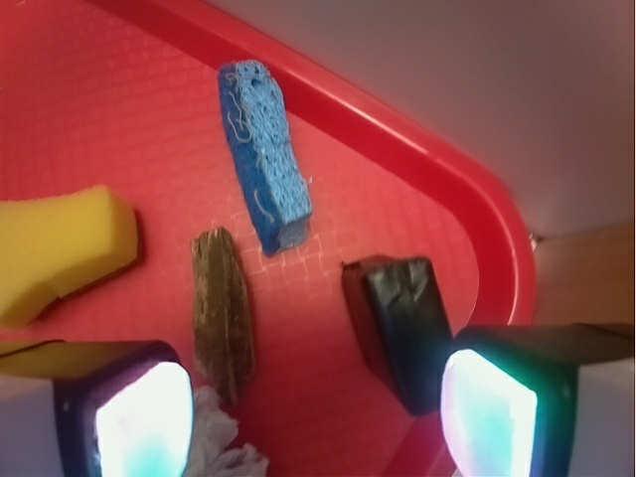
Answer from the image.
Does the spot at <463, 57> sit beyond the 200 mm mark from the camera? No
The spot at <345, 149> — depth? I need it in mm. It's 158 mm away.
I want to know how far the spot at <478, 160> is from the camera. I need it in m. 0.143 m.
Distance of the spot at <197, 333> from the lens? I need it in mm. The camera is 130 mm from the spot at <197, 333>.
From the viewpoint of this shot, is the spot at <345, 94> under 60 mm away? No
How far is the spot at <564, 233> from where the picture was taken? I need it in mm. I'd say 142 mm.
